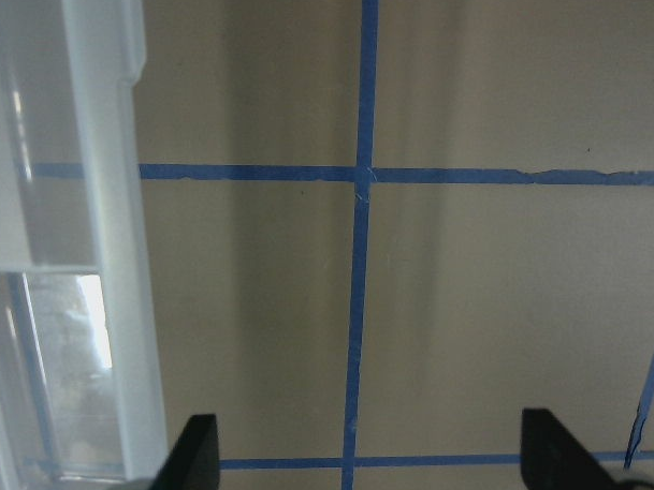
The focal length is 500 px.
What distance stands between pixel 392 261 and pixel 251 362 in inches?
5.13

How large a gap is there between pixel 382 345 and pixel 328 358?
42 mm

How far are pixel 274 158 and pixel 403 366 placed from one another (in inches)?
7.28

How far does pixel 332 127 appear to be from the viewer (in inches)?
12.48

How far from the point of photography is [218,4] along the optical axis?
0.290 metres

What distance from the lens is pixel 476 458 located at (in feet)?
1.365

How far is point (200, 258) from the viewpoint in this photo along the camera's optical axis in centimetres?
34.4

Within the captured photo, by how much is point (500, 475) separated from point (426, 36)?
14.01 inches

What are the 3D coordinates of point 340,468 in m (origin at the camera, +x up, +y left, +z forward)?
(-0.185, -0.012, 0.413)

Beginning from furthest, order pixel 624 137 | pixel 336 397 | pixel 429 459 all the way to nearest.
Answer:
pixel 429 459 > pixel 336 397 > pixel 624 137

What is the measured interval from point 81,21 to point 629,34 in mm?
320

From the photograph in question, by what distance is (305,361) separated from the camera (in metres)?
0.376

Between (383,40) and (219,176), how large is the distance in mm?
133

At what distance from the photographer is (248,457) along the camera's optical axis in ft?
1.329

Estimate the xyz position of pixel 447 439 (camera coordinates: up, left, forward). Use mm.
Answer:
(-159, -98, 408)

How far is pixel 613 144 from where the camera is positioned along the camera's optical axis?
0.329 metres

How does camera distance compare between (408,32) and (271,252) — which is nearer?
(408,32)

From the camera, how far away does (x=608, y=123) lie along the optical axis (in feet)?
1.062

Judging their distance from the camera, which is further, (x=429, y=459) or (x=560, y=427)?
(x=429, y=459)

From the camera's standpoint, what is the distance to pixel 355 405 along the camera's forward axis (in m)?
0.392

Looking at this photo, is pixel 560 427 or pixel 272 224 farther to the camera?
pixel 272 224

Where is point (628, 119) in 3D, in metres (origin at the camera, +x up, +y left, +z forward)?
(0.082, -0.197, 0.324)

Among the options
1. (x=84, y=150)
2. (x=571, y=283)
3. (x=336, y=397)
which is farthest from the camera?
(x=336, y=397)
